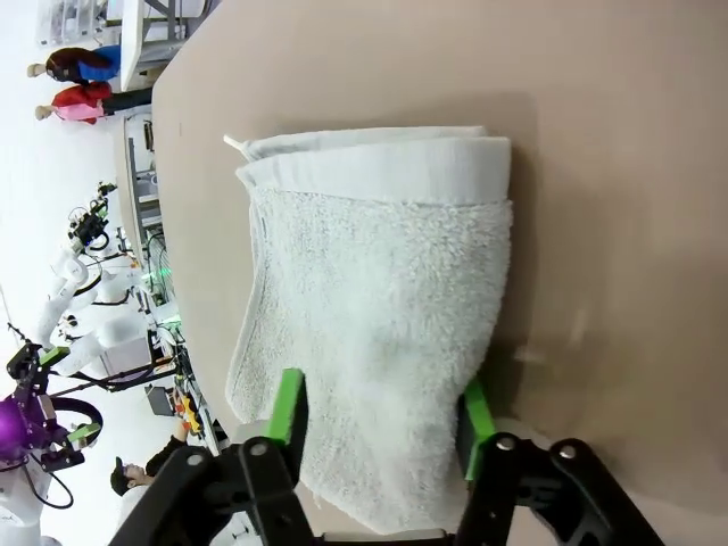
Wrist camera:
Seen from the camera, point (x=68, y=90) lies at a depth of 3.5 m.
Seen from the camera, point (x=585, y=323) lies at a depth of 0.1 m.
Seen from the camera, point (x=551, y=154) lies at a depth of 0.1 m.
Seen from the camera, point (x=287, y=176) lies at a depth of 0.2 m.
